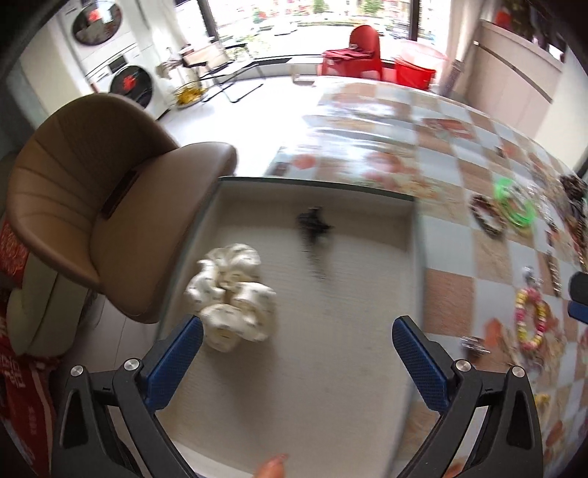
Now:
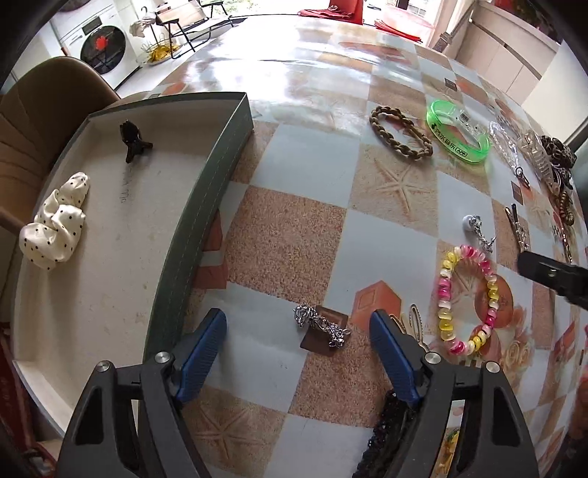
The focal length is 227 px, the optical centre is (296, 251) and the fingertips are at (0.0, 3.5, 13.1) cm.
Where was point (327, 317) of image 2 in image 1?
[474, 341]
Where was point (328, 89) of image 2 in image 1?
[437, 178]
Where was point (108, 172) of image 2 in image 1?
[272, 247]
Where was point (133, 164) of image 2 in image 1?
[313, 244]
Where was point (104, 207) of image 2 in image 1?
[291, 283]
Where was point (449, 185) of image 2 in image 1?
[514, 248]
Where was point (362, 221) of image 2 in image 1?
[482, 284]
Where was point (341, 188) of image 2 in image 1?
[469, 264]
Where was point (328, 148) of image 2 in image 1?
[455, 235]
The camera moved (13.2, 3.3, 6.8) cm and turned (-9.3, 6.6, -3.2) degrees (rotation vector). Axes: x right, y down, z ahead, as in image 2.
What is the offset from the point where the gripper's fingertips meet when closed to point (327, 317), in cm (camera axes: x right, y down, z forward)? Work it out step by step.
Match in image 1: (474, 341)
Lens distortion: too large to triangulate
Depth ≈ 12.1 cm
Right of the camera = (x − centre x) × depth / focal length = (327 − 296) × 12.1 / 227 = 1.7 cm
Down from the camera = (y − centre y) × depth / focal length = (317 − 251) × 12.1 / 227 = 3.5 cm
From the fingertips = (right, down, depth) − fingertips = (1.7, 3.5, 12.1) − (0.0, 3.5, 13.1) = (1.7, 0.0, -1.0) cm
Between the fingers? yes
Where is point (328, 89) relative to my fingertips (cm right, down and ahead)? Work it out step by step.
Match in image 1: (437, 178)
Lens distortion: too large to triangulate
Depth ≈ 17.9 cm
Right of the camera ≈ 3.1 cm
Down from the camera ≈ -15.7 cm
From the fingertips = (right, down, depth) − fingertips = (3.1, -15.7, 17.9) − (0.0, 3.5, 13.1) = (3.1, -19.2, 4.8) cm
Between the fingers? no
